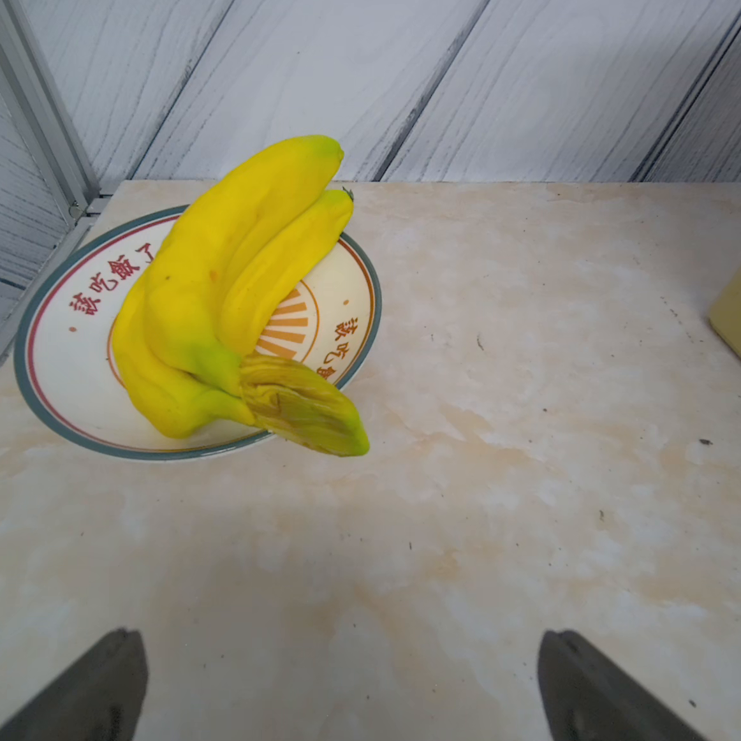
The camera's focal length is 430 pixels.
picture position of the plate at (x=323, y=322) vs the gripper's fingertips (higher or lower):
higher
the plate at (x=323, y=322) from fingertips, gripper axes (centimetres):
0 left, 1 up and 18 forward
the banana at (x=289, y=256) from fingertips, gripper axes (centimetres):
2 left, 5 up and 19 forward
